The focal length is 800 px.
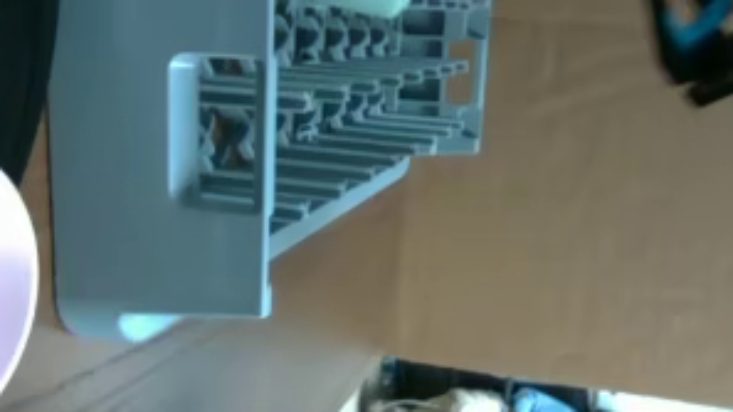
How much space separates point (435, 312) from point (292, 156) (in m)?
0.441

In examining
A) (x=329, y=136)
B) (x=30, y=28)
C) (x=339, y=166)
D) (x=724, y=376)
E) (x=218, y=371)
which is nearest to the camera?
(x=30, y=28)

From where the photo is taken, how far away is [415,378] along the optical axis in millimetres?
3569

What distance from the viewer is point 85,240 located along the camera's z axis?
35.1 centimetres

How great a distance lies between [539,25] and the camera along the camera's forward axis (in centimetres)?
86.0

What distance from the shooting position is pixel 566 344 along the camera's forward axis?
2.976 ft

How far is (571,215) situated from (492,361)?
0.642 ft

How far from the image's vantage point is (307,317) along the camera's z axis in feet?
2.205

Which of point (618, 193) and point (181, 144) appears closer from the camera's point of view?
point (181, 144)

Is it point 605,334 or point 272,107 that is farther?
point 605,334

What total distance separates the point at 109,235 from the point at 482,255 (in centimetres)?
62.3

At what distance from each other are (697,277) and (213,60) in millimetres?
684

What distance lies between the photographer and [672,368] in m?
0.876

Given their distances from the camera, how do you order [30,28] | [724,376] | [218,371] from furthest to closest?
[724,376], [218,371], [30,28]

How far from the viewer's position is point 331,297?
73.0cm

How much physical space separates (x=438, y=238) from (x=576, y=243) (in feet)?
0.511

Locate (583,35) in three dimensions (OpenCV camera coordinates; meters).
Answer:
(0.231, -0.181, 0.849)

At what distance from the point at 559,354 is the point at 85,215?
0.679 metres

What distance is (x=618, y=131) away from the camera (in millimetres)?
855

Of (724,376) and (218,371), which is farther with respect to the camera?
(724,376)

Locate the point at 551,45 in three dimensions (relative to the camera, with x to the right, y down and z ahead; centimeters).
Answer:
(19.9, -17.2, 86.0)

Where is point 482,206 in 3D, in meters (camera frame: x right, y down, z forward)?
(0.132, 0.000, 0.909)

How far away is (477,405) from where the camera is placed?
137.37 inches
